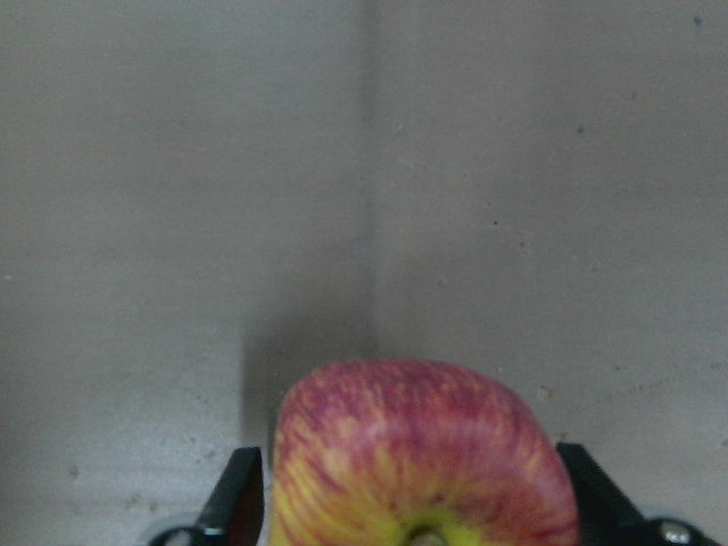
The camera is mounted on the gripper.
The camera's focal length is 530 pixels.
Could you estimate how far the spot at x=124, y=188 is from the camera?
15.3 cm
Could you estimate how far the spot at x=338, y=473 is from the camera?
9.8 cm
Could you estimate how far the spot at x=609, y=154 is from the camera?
15.2 cm
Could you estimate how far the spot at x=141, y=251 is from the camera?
15.2 cm
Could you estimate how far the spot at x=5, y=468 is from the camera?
15.3 cm
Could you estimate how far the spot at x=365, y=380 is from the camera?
10.8 cm
